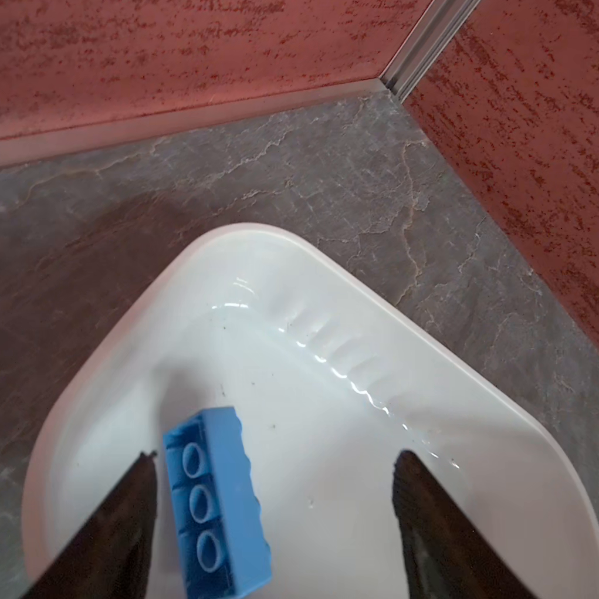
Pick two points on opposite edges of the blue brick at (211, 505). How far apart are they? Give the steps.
Physical size ≈ 3.4 cm
Endpoints: (173, 512), (256, 498)
Size in the image = √((256 − 173)² + (512 − 498)²) = 84 px
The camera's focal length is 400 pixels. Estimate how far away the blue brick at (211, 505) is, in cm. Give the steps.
Depth = focal length × physical size / size in the image = 400 × 3.4 / 84 = 16.2 cm
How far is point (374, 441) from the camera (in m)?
0.239
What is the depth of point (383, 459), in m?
0.236
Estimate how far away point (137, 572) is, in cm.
8.1
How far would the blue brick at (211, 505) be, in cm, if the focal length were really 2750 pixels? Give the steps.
Depth = focal length × physical size / size in the image = 2750 × 3.4 / 84 = 111.3 cm
